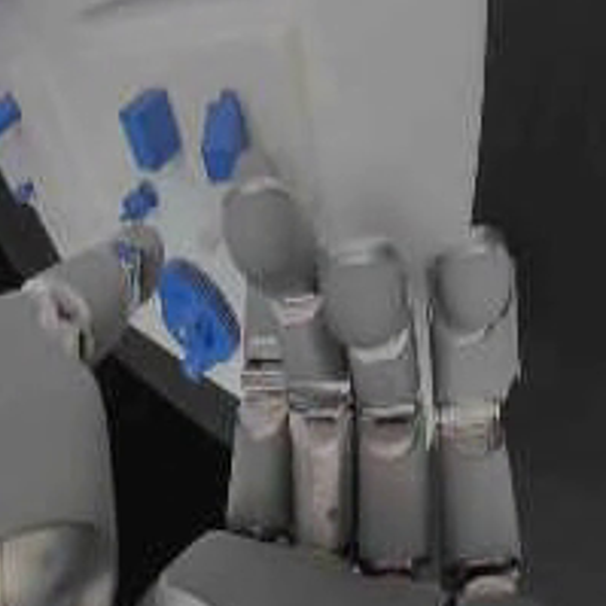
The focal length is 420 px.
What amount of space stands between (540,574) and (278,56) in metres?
0.246

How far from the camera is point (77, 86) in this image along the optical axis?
0.591 ft

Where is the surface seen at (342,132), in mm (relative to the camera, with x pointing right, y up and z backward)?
(13, 42, -125)

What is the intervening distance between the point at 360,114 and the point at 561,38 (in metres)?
0.058

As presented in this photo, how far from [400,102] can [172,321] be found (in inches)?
6.70

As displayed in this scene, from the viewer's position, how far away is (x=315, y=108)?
12.4cm

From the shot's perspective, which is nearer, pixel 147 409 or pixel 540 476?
pixel 540 476

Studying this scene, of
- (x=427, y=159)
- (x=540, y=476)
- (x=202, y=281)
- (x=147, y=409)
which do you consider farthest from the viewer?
(x=147, y=409)

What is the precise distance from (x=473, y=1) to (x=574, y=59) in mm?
25

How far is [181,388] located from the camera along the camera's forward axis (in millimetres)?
398

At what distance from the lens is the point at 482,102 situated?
99 mm

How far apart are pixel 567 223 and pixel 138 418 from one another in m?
0.773

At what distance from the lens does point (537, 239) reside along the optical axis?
0.362ft

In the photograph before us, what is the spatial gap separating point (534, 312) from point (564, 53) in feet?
0.215

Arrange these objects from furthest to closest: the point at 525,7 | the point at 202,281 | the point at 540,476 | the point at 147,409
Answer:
the point at 147,409 → the point at 202,281 → the point at 540,476 → the point at 525,7

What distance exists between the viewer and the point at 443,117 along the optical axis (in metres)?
0.106

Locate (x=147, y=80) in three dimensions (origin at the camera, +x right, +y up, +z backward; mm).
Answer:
(-57, 68, -141)

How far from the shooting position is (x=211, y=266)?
210 mm

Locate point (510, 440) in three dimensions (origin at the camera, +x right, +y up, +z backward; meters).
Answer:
(0.089, -0.045, -0.163)

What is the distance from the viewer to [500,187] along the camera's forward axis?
0.109m

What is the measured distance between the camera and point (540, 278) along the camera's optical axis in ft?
0.382

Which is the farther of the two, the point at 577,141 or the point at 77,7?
the point at 77,7
